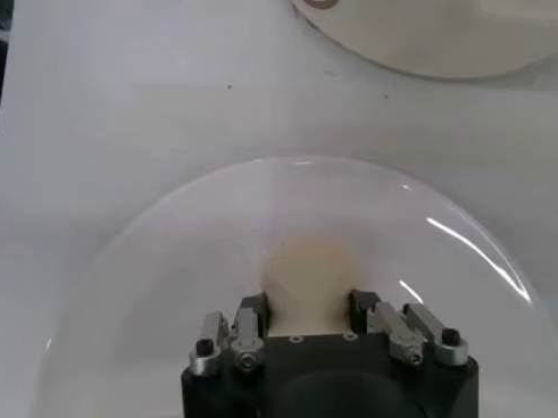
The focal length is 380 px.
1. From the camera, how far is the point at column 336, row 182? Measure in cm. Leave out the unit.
24.3
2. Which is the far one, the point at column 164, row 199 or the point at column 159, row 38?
point at column 159, row 38
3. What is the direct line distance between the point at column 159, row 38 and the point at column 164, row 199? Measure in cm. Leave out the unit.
12.3
